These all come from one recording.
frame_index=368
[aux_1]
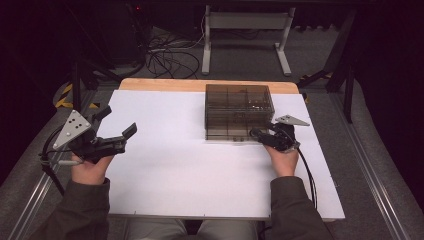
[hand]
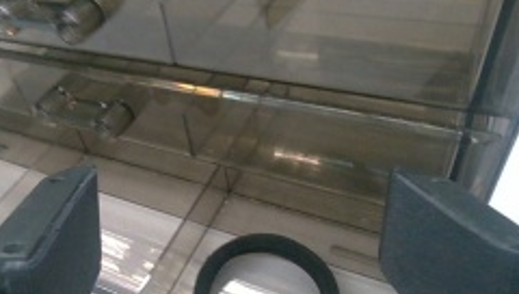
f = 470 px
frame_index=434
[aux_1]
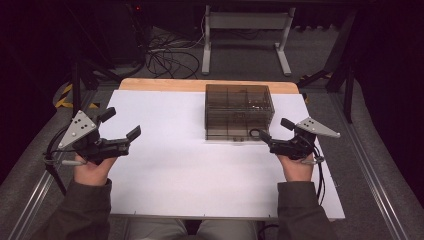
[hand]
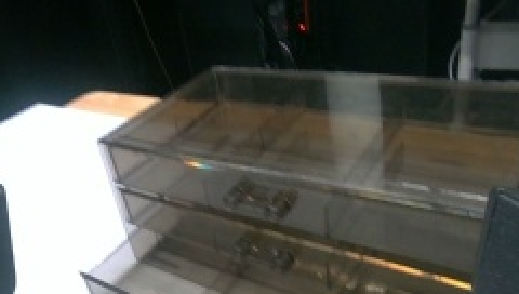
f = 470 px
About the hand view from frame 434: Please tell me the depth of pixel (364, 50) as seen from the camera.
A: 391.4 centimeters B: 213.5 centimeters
B
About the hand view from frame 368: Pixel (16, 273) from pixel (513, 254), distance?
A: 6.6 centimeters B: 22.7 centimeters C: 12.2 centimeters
A
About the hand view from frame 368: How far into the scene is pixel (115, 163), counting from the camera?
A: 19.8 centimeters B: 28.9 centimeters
A
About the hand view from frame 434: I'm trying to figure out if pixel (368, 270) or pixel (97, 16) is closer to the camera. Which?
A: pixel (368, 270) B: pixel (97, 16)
A
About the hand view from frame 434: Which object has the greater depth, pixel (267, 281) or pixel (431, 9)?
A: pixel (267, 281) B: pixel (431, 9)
B
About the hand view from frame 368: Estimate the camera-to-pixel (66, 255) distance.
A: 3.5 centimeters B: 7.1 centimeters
B
